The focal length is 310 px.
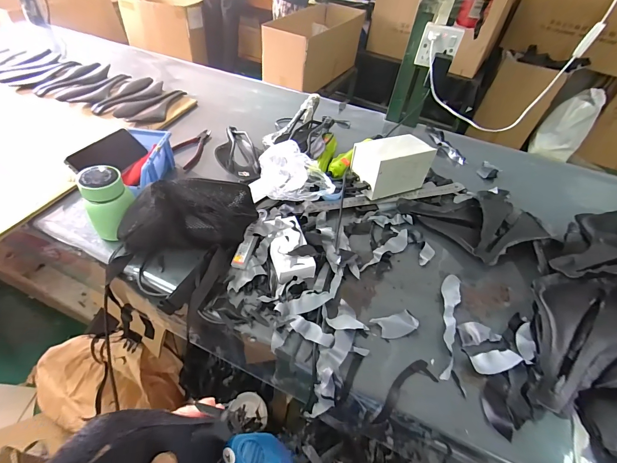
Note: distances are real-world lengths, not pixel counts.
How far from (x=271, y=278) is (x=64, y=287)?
1154mm

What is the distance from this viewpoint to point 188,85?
101.4cm

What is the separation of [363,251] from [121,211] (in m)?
0.44

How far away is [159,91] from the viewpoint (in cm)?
92.1

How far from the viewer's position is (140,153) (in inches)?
25.72

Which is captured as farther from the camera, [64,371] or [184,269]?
[64,371]

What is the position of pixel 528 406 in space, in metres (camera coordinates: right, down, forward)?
(0.297, 0.236, 0.441)

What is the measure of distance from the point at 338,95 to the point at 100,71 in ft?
6.25

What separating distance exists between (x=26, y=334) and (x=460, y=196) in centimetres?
171.3

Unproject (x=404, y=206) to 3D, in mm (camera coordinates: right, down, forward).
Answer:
(207, -56, 683)

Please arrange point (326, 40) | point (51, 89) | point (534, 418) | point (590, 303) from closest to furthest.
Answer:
point (534, 418) → point (590, 303) → point (51, 89) → point (326, 40)

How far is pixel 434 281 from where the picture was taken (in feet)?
1.87

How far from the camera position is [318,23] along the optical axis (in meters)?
2.40

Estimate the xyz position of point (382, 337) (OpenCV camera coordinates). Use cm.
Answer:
(11.3, 16.2, 48.5)

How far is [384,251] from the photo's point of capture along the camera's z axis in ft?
1.93

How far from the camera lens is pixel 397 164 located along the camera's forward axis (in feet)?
2.05

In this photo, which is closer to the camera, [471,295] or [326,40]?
[471,295]

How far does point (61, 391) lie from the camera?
971 mm

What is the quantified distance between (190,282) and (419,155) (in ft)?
1.65

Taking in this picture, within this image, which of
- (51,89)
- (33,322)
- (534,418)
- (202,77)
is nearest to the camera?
(534,418)

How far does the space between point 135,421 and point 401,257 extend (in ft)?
1.71

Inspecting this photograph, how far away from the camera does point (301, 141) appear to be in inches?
30.19

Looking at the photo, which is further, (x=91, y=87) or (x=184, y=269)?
(x=91, y=87)
